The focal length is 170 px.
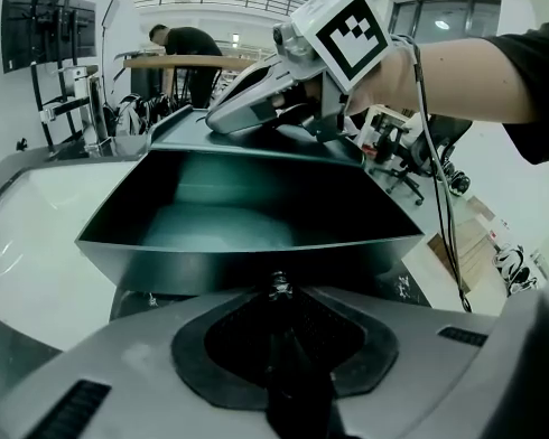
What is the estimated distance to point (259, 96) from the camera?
130mm

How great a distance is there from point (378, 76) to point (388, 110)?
2408 mm

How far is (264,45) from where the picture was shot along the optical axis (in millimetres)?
3732

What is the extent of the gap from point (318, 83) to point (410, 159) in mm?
1713

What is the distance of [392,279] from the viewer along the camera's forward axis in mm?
156

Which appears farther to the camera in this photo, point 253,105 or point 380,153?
point 380,153

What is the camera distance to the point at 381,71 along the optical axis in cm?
11.0

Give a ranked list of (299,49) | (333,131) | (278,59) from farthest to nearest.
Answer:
(333,131), (278,59), (299,49)

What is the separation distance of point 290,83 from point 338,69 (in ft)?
0.137

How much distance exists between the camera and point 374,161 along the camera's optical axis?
6.783 feet

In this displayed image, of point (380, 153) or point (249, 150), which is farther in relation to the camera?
point (380, 153)

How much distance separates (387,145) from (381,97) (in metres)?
2.084

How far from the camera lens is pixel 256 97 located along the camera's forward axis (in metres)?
0.131

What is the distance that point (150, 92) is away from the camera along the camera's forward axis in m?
1.763

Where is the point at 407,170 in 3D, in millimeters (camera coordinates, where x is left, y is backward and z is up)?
(-1420, -1476, 491)

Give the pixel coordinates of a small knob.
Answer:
[276, 281]

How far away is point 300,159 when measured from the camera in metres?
0.169

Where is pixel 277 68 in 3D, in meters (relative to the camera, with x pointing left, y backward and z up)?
(-0.002, -0.127, 0.146)
